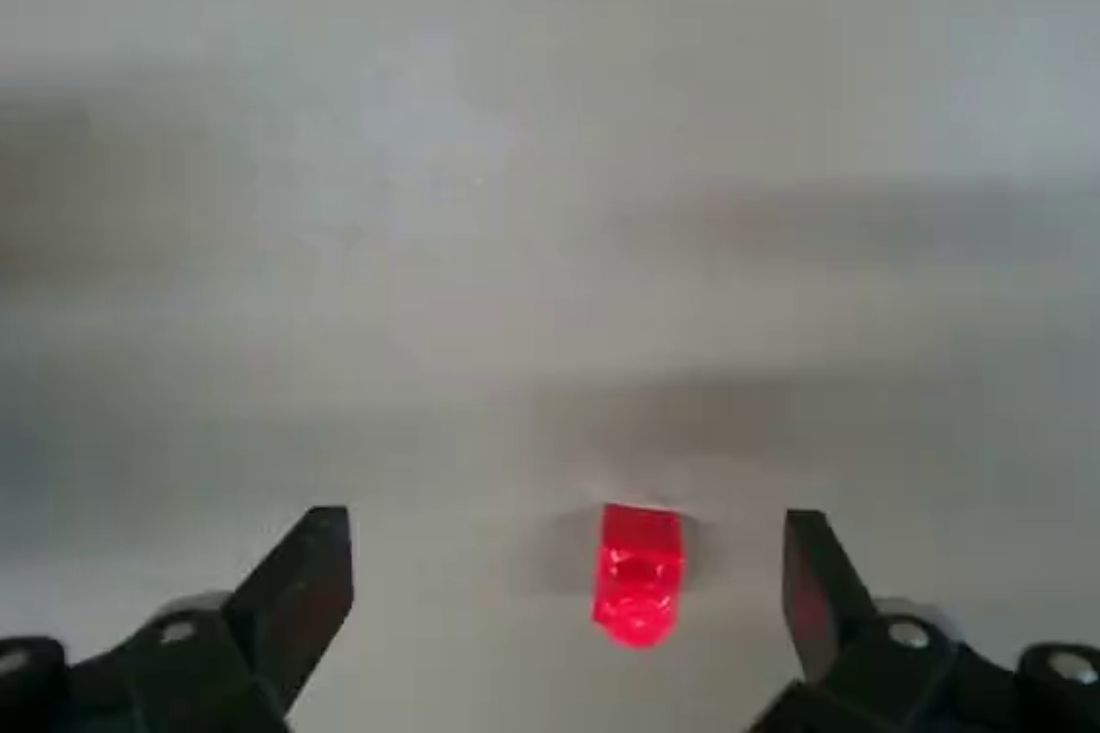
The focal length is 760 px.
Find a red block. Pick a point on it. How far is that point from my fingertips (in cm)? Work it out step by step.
Where the fingertips would meet: at (571, 522), depth ≈ 15.6 cm
Red block: at (640, 539), depth ≈ 28.0 cm
Forward = object depth − fingertip depth = 28.0 − 15.6 = 12.4 cm
Right of the fingertips ≈ 1.9 cm
Down from the fingertips ≈ 4.7 cm
Distance = √(forward² + right² + down²) = √(12.4² + 1.9² + 4.7²) = 13.4 cm
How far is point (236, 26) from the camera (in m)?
0.282
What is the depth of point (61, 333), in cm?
30.0
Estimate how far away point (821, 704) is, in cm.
7.6
